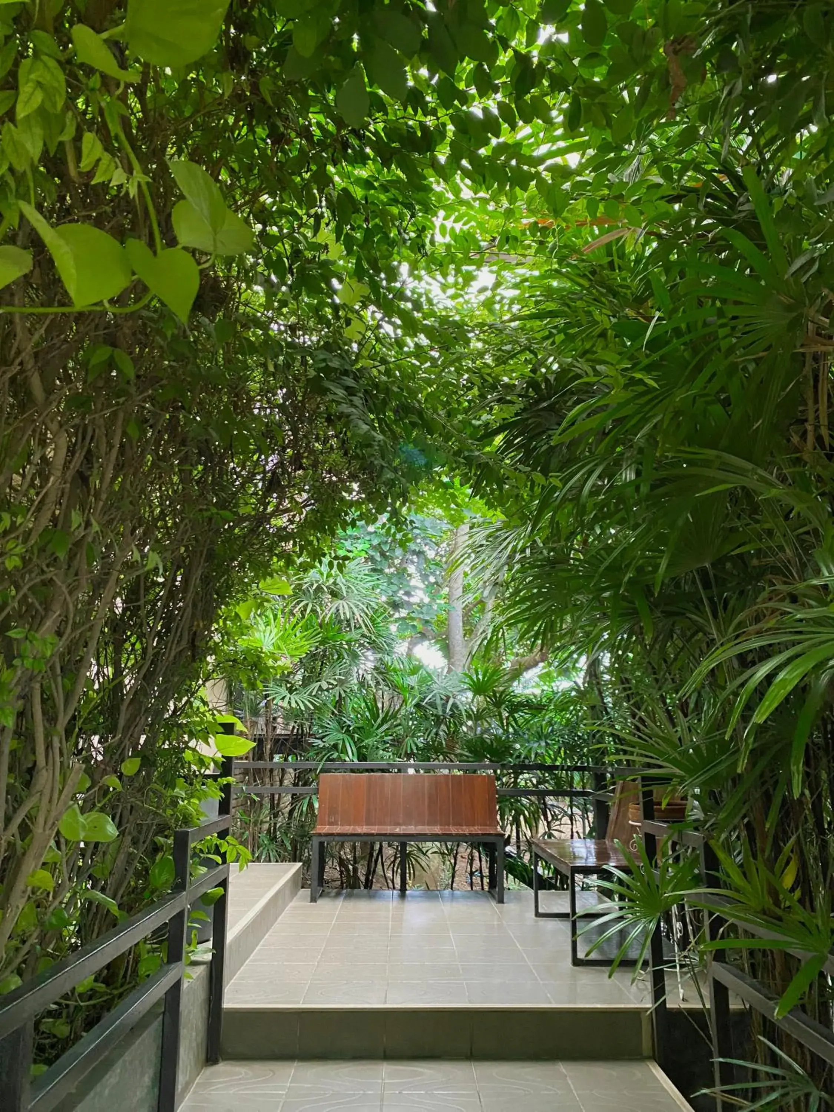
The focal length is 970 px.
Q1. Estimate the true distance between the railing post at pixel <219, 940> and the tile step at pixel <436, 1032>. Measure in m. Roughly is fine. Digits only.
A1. 0.95

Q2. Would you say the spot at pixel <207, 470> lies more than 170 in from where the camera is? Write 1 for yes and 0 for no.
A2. 0

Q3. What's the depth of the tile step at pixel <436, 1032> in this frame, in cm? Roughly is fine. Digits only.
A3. 385

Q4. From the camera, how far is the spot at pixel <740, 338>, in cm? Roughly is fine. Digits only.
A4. 270

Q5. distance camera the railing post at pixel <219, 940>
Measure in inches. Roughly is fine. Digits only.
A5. 146

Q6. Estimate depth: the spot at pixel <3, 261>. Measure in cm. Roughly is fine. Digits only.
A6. 159

